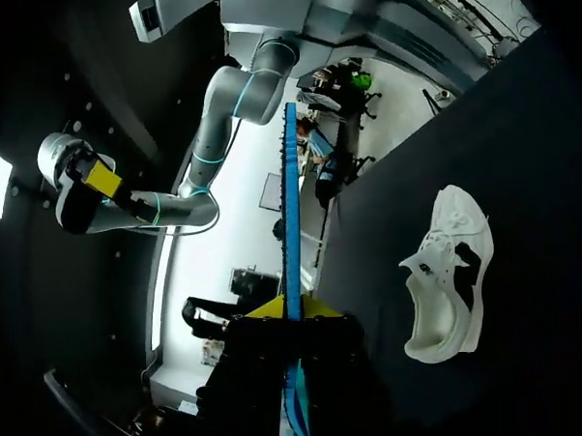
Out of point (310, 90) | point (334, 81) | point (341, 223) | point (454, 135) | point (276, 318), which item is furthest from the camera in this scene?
point (334, 81)

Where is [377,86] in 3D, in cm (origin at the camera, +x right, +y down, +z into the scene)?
(135.8, -208.5, 253.3)

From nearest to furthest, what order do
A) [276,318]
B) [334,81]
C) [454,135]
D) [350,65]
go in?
1. [276,318]
2. [454,135]
3. [334,81]
4. [350,65]

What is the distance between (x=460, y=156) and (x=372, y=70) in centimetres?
382.7

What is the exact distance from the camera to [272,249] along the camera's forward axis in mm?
3239

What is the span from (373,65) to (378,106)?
1.355m

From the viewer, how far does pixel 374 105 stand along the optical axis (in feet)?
8.415

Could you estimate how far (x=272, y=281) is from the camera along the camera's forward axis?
2.757 meters

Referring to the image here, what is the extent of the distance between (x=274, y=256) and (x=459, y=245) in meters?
3.106

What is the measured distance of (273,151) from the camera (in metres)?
3.552

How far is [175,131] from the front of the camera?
2.981m

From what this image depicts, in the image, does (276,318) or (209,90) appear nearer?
(276,318)

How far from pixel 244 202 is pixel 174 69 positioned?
2689mm

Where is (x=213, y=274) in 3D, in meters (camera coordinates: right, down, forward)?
(-1.256, 0.902, 3.043)

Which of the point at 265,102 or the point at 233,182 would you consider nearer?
the point at 265,102

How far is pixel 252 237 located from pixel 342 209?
2.484m

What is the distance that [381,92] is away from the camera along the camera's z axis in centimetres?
238.0

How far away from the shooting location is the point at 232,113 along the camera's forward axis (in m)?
0.434

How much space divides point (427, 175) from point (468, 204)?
18.4 centimetres

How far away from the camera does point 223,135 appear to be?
496 mm

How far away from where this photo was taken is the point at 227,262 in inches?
122.26

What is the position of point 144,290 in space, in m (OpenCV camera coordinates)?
(-2.341, 1.153, 2.493)

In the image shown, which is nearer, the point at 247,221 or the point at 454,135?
the point at 454,135
